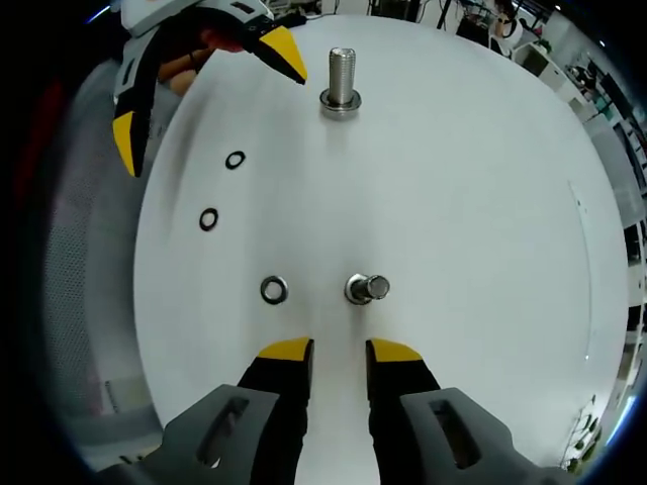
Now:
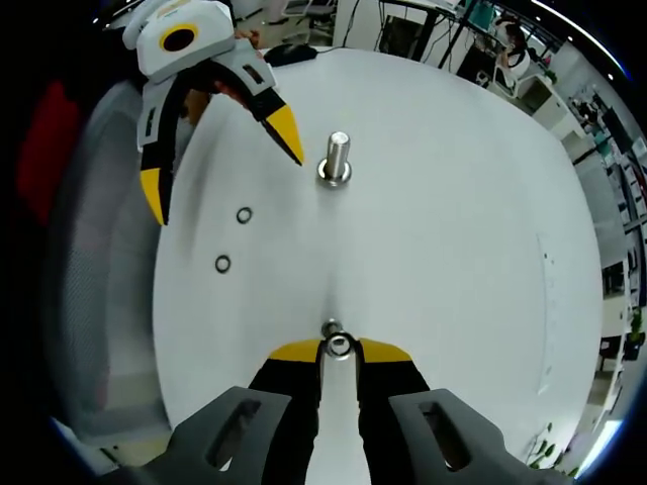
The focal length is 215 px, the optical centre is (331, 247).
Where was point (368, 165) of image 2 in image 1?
[379, 99]
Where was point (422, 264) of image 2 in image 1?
[462, 200]
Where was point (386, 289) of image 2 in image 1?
[425, 231]
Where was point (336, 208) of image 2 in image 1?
[345, 140]
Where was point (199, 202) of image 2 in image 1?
[185, 159]
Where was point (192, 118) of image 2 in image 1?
[179, 91]
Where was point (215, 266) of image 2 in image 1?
[200, 223]
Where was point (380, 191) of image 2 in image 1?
[398, 122]
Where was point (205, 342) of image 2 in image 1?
[190, 324]
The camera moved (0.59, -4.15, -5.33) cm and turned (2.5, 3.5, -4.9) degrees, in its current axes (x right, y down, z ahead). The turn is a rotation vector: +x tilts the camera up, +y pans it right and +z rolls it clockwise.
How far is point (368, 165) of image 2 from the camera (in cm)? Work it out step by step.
In image 1: (379, 99)
Lens distortion: too large to triangulate
Estimated depth ≈ 23.9 cm
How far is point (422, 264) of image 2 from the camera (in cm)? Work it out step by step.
In image 1: (462, 200)
Lens distortion: too large to triangulate
Estimated depth ≈ 21.3 cm
